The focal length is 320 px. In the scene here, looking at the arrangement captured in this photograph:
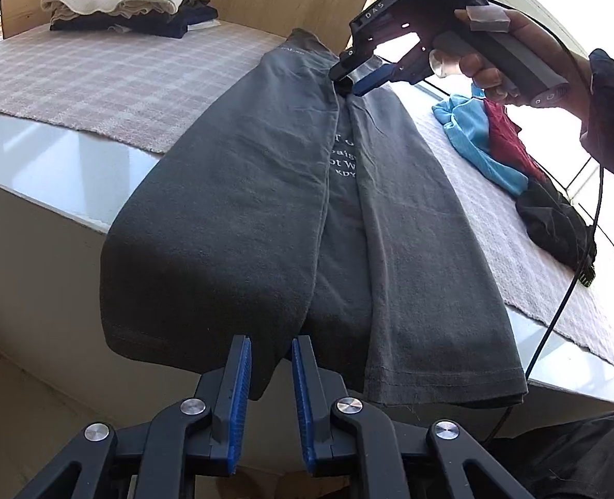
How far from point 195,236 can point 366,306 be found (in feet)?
0.305

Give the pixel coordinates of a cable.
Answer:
(578, 273)

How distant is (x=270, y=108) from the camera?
26.1cm

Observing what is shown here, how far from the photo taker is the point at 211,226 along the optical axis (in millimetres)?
153

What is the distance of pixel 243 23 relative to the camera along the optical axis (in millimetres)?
535

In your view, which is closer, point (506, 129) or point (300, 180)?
point (300, 180)

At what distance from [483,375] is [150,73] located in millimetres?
382

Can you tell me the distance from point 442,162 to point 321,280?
0.962 ft

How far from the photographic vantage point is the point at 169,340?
0.141m

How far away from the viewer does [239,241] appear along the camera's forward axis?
15.4cm

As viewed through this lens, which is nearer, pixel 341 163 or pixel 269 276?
pixel 269 276

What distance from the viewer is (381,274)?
172 millimetres

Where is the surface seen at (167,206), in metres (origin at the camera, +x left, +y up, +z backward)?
(0.070, 0.022, -0.150)

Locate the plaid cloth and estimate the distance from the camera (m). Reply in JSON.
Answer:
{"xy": [97, 76], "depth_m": 0.230}

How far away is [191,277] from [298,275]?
0.051 metres

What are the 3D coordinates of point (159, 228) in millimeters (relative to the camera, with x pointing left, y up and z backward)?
(70, 10, -140)

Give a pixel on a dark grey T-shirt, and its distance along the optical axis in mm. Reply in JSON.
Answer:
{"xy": [257, 180], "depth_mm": 189}

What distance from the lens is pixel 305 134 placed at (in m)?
0.251

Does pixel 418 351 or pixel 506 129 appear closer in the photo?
pixel 418 351

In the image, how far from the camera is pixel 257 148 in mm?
209
